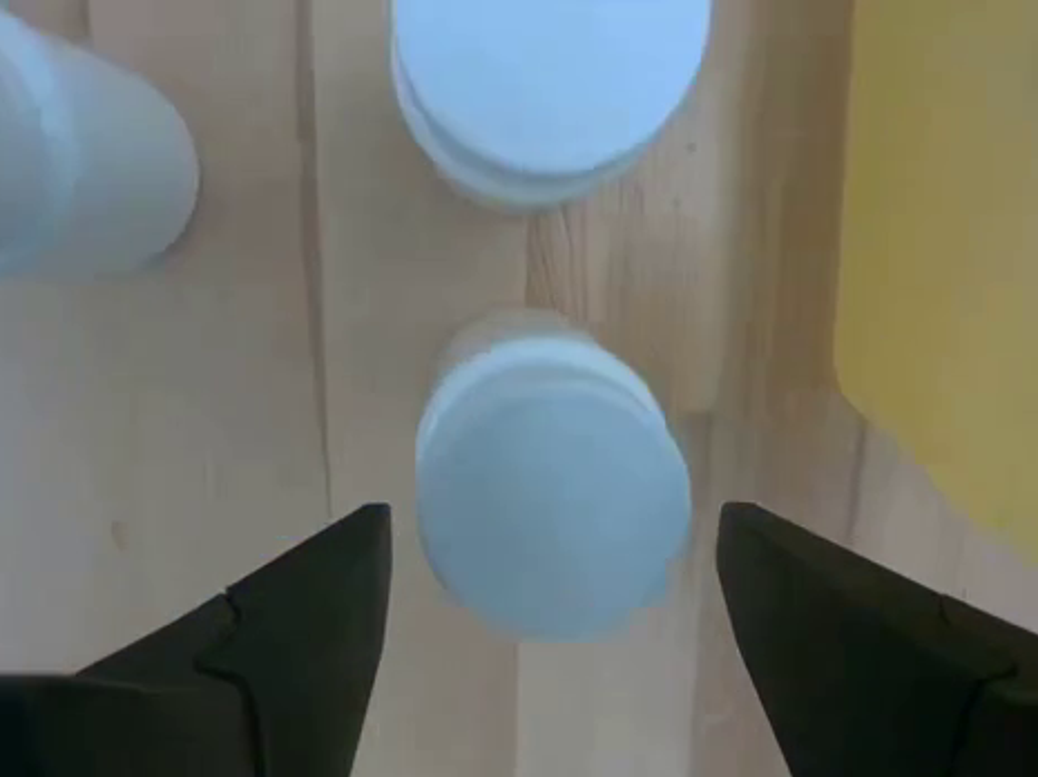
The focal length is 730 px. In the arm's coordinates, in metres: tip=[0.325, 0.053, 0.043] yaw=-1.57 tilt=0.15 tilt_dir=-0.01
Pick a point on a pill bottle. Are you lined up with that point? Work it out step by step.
Pill bottle: pixel (552, 492)
Spot straight below the gripper: (558, 528)
Offset right in the picture ≈ -0.003 m
Offset up in the picture ≈ 0.011 m
Picture right, in the arm's axes = (cos(yaw), sin(yaw)) = (cos(-1.57), sin(-1.57)) = (0.001, -1.000)
Picture up, in the arm's axes = (-sin(yaw), cos(yaw)) = (1.000, 0.001)
Move = offset right × picture right + offset up × picture up = -0.003 × (0.001, -1.000) + 0.011 × (1.000, 0.001) = (0.011, 0.003) m
Target = tip + move = (0.325, 0.053) + (0.011, 0.003) = (0.336, 0.056) m
Distance to move = √(0.011² + 0.003²) = 0.011 m
Lined up (within 0.02 m)? 0.011 < 0.02, so yes
